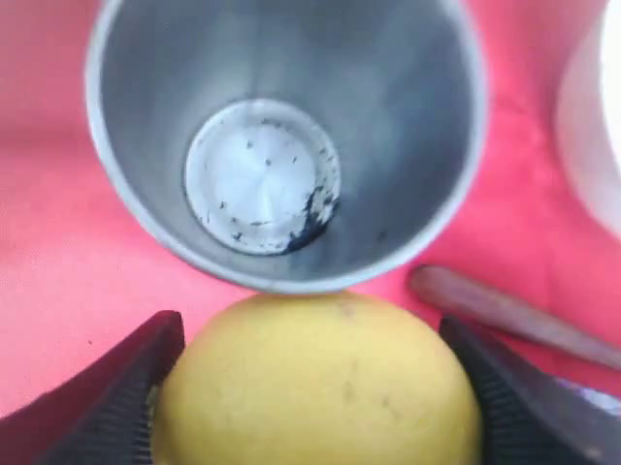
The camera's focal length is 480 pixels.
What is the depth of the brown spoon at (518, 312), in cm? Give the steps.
Physical span ≈ 1.3 cm
Endpoints: (510, 333), (524, 300)
Span in the image = √((524 − 510)² + (333 − 300)²) = 36 px
Depth = focal length × physical span / span in the image = 480 × 1.3 / 36 = 17.3 cm
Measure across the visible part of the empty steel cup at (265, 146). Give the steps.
Physical span ≈ 7.3 cm
Endpoints: (97, 146), (480, 146)
Span in the image = 480 − 97 = 383 px
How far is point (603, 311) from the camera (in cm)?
18.4
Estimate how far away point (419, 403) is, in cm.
8.0
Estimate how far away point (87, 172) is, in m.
0.156
